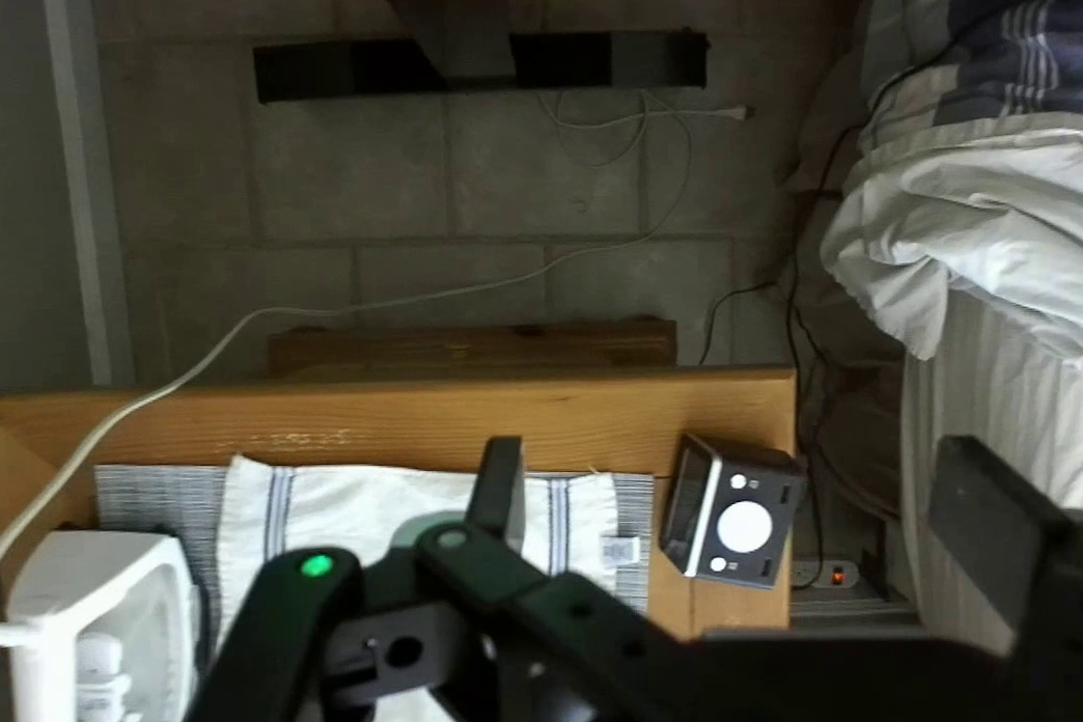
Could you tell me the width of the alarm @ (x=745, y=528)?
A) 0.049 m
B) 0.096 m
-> B) 0.096 m
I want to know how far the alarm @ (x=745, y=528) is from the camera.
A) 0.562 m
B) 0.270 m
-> A) 0.562 m
